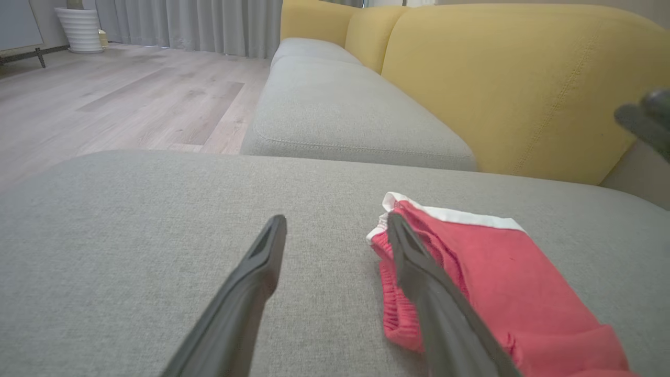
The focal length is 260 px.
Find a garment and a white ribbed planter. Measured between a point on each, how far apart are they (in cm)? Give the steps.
Garment: at (557, 342), depth ~ 13.2 cm
White ribbed planter: at (77, 20), depth ~ 212.5 cm
Gap across the image ~ 297.2 cm
Depth gap = 212.5 - 13.2 = 199.3 cm
Distance = sqrt(gap across the image**2 + depth gap**2) = sqrt(297.2**2 + 199.3**2) = 357.8 cm
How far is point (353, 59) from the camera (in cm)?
166.6
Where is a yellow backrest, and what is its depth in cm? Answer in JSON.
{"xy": [520, 71], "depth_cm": 55.8}
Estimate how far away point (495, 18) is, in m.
0.66
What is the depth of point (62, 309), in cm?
15.6
